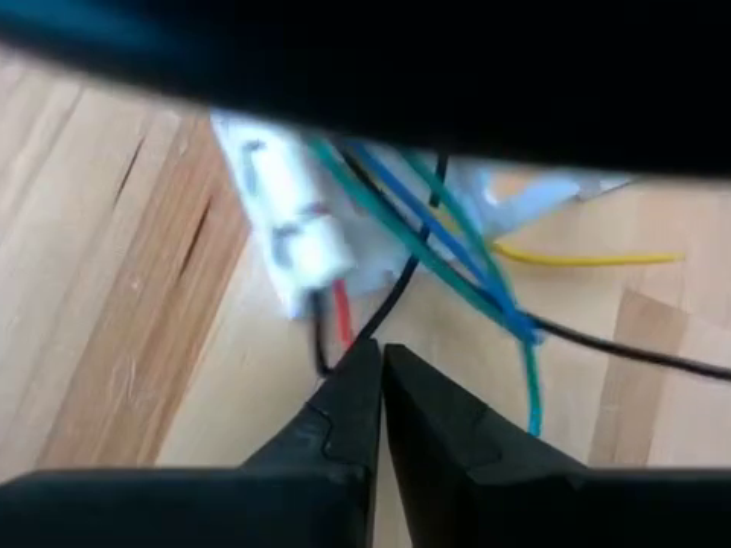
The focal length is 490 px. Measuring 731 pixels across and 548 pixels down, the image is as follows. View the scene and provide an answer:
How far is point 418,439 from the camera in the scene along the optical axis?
0.08m

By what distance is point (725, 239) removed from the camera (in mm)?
130

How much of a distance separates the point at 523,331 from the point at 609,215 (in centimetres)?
3.7

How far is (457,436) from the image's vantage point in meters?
0.07

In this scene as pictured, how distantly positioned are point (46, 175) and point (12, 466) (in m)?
0.06

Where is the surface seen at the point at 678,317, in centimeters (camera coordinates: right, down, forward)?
(7.6, 1.1, 12.3)

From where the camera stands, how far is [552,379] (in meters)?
0.11

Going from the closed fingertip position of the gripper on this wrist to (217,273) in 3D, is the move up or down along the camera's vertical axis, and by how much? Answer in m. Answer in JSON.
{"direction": "up", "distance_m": 0.020}

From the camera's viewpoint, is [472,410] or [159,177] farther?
[159,177]

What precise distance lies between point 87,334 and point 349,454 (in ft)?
0.21

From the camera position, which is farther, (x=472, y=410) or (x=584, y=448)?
(x=584, y=448)

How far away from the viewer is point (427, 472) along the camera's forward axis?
0.07 m

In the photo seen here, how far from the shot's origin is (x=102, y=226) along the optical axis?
0.10 metres

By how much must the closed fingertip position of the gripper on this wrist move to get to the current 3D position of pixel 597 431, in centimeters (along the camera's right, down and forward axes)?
(4.9, 1.6, 0.4)

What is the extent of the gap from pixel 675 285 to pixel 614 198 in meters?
0.03

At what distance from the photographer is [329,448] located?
0.06 meters

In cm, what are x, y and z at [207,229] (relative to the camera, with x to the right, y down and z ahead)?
(-3.3, -0.9, 10.1)

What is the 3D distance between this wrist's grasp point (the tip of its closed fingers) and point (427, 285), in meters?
0.02

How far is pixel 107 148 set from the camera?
99mm

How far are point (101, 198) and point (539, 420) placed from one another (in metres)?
0.10

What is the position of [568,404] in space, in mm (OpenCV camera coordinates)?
(45, 29, 113)

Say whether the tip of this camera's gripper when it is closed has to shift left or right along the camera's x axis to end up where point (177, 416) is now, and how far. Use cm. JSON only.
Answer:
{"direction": "left", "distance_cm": 4.1}

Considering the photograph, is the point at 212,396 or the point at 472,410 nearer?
the point at 472,410

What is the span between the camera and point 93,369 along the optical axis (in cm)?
9.3

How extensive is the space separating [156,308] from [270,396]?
29 millimetres
